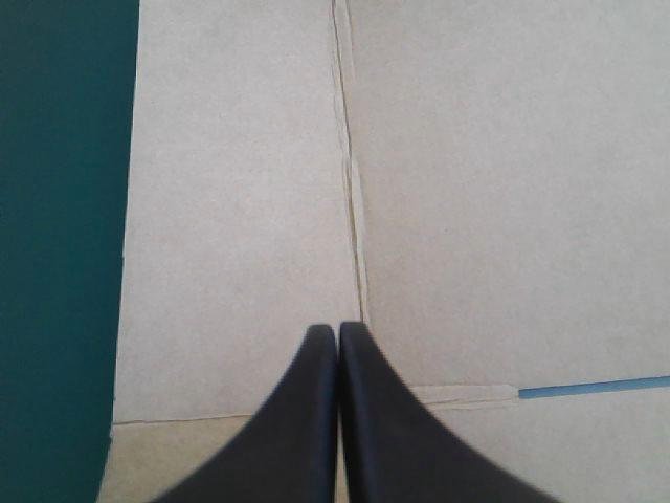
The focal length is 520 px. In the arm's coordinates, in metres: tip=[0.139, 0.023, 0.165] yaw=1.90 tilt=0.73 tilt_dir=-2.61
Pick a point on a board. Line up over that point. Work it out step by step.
Board: pixel (241, 211)
Going straight down, the gripper lands at: (384, 384)
Error right in the picture ≈ -0.068 m
Error up in the picture ≈ 0.088 m
Picture right, in the arm's axes = (cos(yaw), sin(yaw)) = (cos(1.90), sin(1.90)) = (-0.323, 0.946)
Picture up, in the arm's axes = (-sin(yaw), cos(yaw)) = (-0.946, -0.323)
Move = error right × picture right + error up × picture up = -0.068 × (-0.323, 0.946) + 0.088 × (-0.946, -0.323) = (-0.061, -0.093) m
Target = tip + move = (0.139, 0.023) + (-0.061, -0.093) = (0.078, -0.070) m
Length of the move = √((-0.061)² + (-0.093)²) = 0.111 m
Lined up before the move (within 0.02 m)? 0.111 ≥ 0.02, so no
